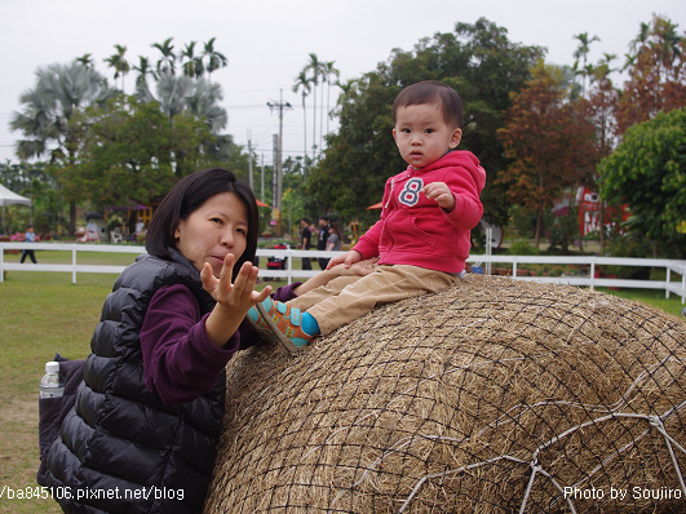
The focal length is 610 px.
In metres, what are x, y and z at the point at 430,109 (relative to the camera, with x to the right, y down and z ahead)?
(0.43, -0.72, 2.96)

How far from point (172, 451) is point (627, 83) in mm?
25597

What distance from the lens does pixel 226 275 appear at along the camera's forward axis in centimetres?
174

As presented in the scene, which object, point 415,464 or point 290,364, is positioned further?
point 290,364

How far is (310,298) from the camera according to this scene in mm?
3051

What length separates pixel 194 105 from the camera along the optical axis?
164 feet

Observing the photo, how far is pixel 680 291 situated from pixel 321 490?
1179 cm

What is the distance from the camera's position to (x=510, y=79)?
1095 inches

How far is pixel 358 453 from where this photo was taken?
6.08ft

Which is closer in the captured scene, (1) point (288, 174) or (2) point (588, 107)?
(2) point (588, 107)

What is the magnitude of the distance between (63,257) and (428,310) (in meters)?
28.0

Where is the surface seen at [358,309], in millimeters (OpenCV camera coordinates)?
(73, 246, 2849)

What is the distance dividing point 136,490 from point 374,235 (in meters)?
1.94

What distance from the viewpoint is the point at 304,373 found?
95.3 inches

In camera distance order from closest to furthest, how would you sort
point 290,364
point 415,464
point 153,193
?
1. point 415,464
2. point 290,364
3. point 153,193

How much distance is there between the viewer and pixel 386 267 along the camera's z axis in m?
3.04

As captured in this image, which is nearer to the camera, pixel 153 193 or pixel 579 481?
pixel 579 481

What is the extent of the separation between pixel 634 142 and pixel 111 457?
14722 millimetres

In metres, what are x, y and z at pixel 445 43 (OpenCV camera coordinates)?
(4.85, -10.17, 28.88)

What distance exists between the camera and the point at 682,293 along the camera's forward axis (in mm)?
11442

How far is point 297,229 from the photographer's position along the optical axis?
53.5 m

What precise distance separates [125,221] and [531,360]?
4926 cm

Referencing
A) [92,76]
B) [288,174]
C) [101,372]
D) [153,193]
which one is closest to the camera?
[101,372]
